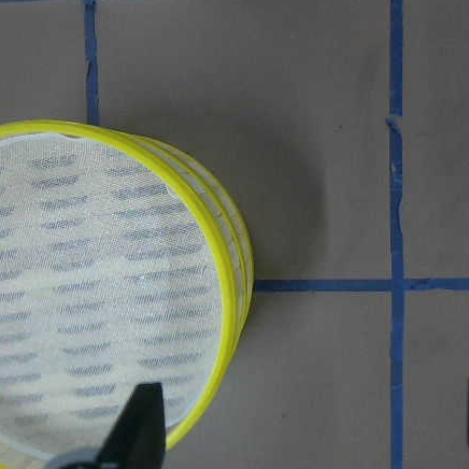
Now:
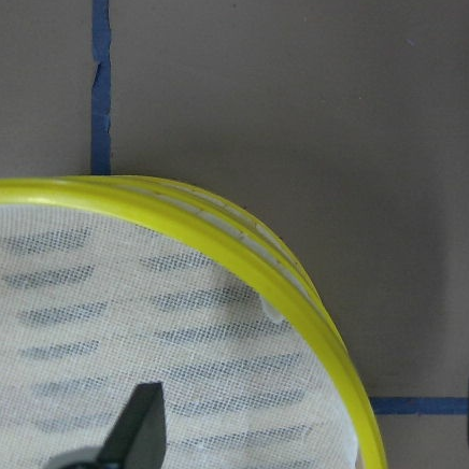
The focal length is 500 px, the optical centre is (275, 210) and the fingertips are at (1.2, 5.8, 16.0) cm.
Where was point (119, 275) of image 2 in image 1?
[93, 179]
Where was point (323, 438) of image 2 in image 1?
[213, 272]
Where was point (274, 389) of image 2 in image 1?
[183, 243]
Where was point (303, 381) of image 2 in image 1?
[198, 239]
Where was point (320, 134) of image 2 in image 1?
[236, 103]
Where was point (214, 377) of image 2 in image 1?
[148, 236]
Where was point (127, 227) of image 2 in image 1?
[95, 150]
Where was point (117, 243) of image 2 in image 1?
[91, 160]
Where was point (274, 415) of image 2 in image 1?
[184, 259]
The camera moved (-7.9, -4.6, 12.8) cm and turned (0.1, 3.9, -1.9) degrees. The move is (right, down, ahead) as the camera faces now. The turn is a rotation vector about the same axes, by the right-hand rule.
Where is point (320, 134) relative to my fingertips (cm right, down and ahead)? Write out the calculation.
In image 1: (236, 103)
Lens distortion: small
Corrected for the turn = (236, 103) rotated by (-0.1, -3.9, 1.9) degrees = (205, 101)
Shift in x = 205 - 320 = -115 px
Pixels from centre = 205 - 275 = -70 px
Depth = (focal length * move right - pixels from centre * move ahead) / shift = (500 * (-7.9) - (-70) * 12.8) / (-115) = (-3950 - (-896)) / (-115) = -3054 / (-115) = 26.6 cm
Right of the camera = (x - centre x) * depth / focal length = (320 - 275) * 26.6 / 500 = 2.4 cm
Down from the camera = (y - centre y) * depth / focal length = (134 - 210) * 26.6 / 500 = -4.0 cm
Offset = (right, down, depth) - fingertips = (2.4, -4.0, 26.6) - (1.2, 5.8, 16.0) = (1.2, -9.8, 10.6) cm
Between the fingers? no
